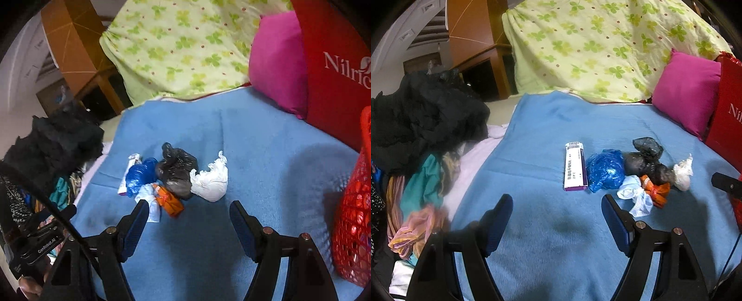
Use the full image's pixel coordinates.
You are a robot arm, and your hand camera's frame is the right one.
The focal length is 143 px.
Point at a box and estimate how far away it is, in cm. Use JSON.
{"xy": [575, 167], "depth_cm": 29.2}
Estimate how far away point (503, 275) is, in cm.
15.7
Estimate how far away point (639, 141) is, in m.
0.255
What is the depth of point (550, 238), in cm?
20.3
